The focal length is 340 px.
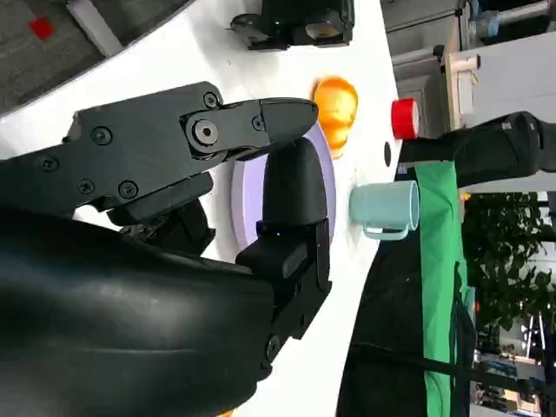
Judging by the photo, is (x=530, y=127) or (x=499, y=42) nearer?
(x=530, y=127)

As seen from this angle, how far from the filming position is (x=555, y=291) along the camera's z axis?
3.64 meters

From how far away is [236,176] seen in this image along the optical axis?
0.28 m

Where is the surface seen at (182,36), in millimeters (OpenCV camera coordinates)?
(-71, -130, 250)

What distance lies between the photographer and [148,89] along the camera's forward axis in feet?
0.74

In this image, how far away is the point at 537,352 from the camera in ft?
14.12

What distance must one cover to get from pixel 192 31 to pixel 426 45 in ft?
6.72

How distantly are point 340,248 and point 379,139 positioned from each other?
294mm

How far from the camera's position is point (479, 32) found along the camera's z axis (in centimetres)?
188.2

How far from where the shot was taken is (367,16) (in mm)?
632

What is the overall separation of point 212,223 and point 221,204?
20mm

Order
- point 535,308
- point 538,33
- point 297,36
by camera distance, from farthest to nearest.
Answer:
point 535,308 > point 538,33 > point 297,36

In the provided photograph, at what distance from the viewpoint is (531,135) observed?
4.028 ft

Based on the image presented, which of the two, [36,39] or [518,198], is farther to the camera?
[518,198]

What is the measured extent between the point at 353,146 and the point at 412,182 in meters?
0.11

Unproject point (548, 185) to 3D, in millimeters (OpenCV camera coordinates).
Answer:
(1693, -164, 2110)

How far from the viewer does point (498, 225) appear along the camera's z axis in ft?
12.58

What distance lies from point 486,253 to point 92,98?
4.47m

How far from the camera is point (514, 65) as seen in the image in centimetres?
181.7

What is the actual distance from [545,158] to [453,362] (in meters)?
0.84

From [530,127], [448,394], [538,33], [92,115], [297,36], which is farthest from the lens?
[538,33]

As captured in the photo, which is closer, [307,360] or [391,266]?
[307,360]

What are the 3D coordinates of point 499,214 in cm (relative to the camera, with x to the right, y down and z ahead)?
(251.6, 2.9, 383.2)
